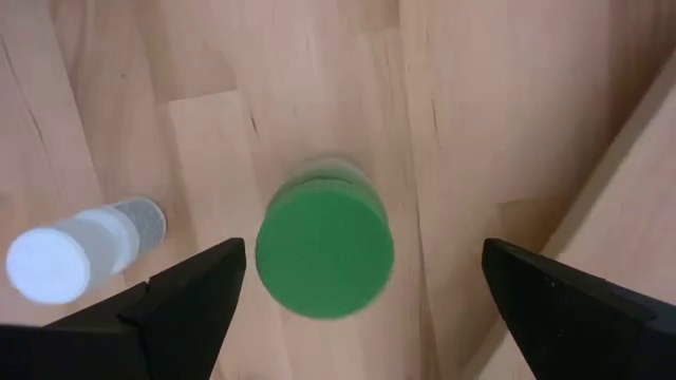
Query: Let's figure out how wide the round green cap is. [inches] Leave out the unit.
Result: 1.6
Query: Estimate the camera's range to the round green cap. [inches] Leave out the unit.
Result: 4.0
